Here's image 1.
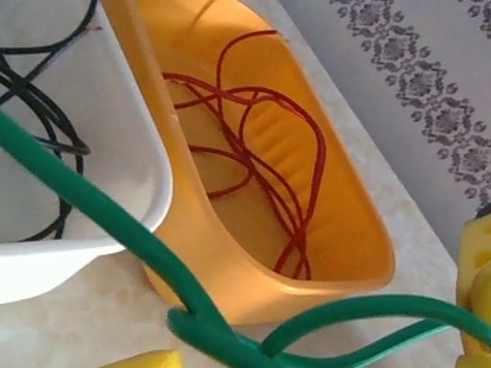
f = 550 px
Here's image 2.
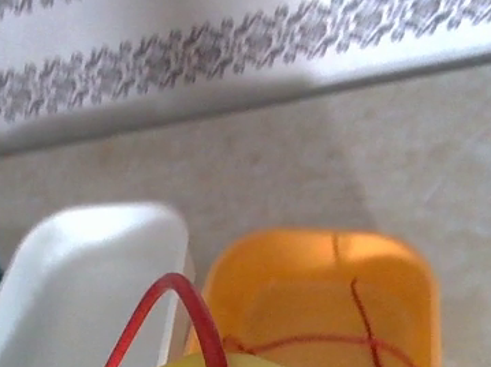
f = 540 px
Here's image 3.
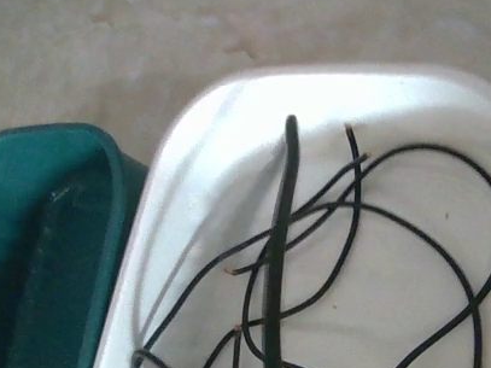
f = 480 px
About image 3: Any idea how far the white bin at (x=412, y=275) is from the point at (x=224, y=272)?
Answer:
9.9 cm.
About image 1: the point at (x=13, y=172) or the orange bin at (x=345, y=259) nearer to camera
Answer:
The point at (x=13, y=172).
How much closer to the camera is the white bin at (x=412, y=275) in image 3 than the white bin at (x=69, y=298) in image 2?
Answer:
29.4 cm.
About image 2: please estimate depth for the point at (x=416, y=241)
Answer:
46.9 cm.
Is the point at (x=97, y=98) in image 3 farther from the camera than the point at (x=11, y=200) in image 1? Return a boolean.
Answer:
True
